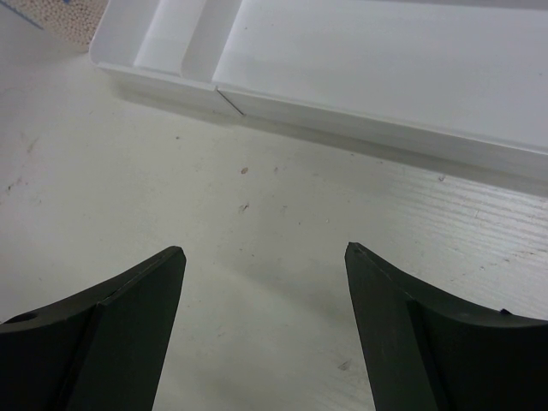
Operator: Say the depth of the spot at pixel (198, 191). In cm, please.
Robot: 26 cm
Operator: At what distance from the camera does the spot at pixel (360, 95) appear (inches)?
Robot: 9 in
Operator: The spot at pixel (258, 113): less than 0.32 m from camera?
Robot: yep
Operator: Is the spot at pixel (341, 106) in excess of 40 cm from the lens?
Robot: nope
